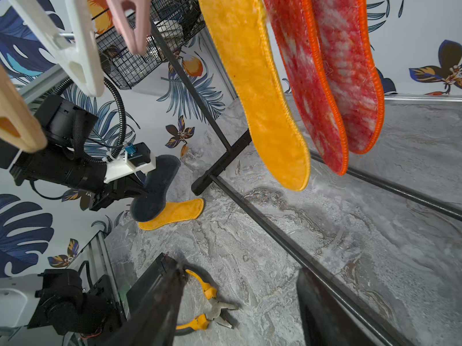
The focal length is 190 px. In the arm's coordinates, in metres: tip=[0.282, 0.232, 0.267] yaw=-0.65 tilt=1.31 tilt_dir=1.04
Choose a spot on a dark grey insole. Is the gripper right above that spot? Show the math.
Dark grey insole: at (158, 186)
Spot straight below the gripper: below the picture
Offset right in the picture: about -0.279 m
Offset up in the picture: about 0.273 m
Picture right, in the arm's axes = (cos(yaw), sin(yaw)) = (cos(-0.65), sin(-0.65)) = (0.796, -0.605)
Picture up, in the arm's axes = (-sin(yaw), cos(yaw)) = (0.605, 0.796)
Move = offset right * picture right + offset up * picture up = -0.279 * (0.796, -0.605) + 0.273 * (0.605, 0.796) = (-0.057, 0.386) m
Goal = tip + move = (0.282, 0.232) + (-0.057, 0.386) = (0.225, 0.618) m
Distance to move = sqrt((-0.057)^2 + 0.386^2) = 0.390 m
Lined up (within 0.02 m)? 0.390 >= 0.02, so no
